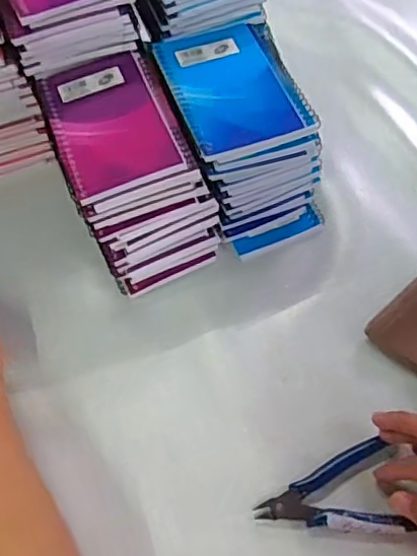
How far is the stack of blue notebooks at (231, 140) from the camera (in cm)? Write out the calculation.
Edge pixels: (213, 29), (294, 238)
Physical span ≈ 19.4 cm
Span in pixels = sqrt((294 - 213)^2 + (238 - 29)^2) = 224 px
Focal length ≈ 600 px
Depth = focal length * physical span / span in pixels = 600 * 19.4 / 224 = 52.0 cm
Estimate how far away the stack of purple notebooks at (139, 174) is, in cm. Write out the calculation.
Edge pixels: (80, 64), (178, 278)
Physical span ≈ 19.8 cm
Span in pixels = sqrt((178 - 80)^2 + (278 - 64)^2) = 235 px
Depth = focal length * physical span / span in pixels = 600 * 19.8 / 235 = 50.6 cm
